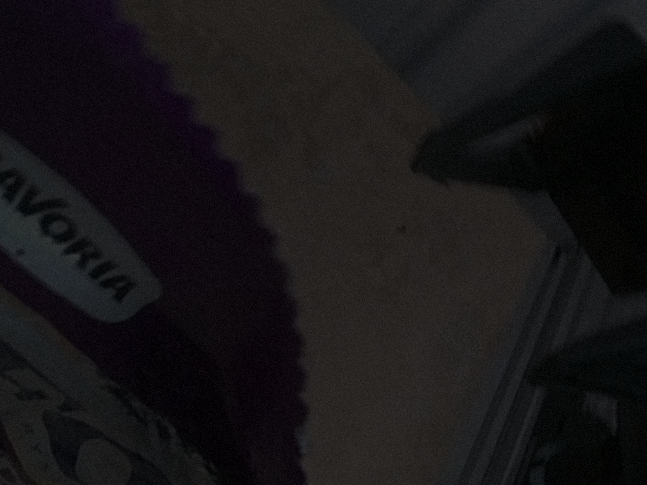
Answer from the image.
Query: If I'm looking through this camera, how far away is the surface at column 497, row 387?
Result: about 21.6 inches
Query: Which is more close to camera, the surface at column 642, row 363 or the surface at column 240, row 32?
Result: the surface at column 642, row 363
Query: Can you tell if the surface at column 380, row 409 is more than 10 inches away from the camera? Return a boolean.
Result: true
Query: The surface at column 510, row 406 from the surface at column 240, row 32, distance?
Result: about 13.9 inches
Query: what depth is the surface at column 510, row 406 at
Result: about 21.6 inches
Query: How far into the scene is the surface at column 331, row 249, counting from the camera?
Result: about 20.3 inches
